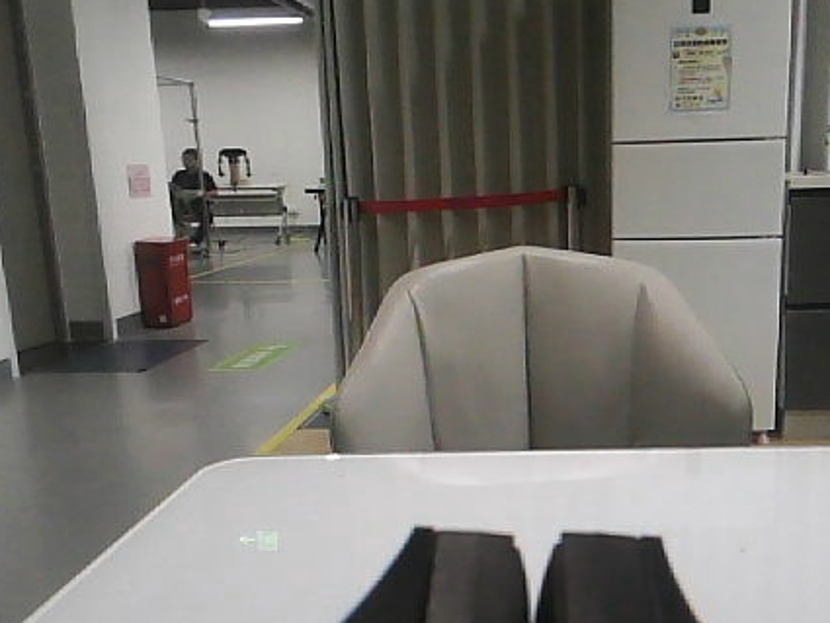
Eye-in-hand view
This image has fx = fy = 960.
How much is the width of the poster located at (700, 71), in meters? 0.184 m
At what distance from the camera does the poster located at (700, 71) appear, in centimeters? 295.5 cm
